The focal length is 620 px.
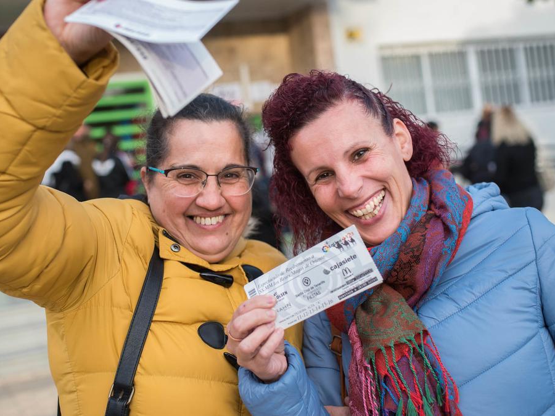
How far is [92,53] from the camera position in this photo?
134 centimetres

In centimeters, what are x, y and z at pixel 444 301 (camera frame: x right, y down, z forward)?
(50, 28, 188)

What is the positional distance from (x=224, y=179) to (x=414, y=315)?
2.52ft

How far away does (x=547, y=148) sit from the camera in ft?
40.6

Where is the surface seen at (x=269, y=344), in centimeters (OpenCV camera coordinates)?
(-2, 36, 161)

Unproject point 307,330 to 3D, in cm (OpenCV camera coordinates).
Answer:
(10, 43, 216)

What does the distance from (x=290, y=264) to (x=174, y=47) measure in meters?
0.70

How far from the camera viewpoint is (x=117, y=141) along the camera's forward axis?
8.95m

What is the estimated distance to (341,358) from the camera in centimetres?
207

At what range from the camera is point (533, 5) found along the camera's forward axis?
12346 millimetres

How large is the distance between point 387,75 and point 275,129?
1033 centimetres

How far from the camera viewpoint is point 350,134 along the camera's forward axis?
1.92 m

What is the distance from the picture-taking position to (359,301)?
75.6 inches

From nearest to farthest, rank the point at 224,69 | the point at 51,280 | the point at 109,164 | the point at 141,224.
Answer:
the point at 51,280 → the point at 141,224 → the point at 109,164 → the point at 224,69

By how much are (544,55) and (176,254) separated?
507 inches

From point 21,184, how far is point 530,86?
13102 millimetres

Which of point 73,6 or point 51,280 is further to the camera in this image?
point 51,280

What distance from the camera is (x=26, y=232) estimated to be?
5.01ft

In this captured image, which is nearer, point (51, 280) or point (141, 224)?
point (51, 280)

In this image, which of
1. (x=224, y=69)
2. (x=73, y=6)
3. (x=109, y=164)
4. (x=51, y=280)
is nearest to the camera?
(x=73, y=6)

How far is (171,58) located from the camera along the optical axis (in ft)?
4.28

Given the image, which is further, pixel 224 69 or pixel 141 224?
pixel 224 69

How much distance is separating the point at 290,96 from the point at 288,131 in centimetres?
11
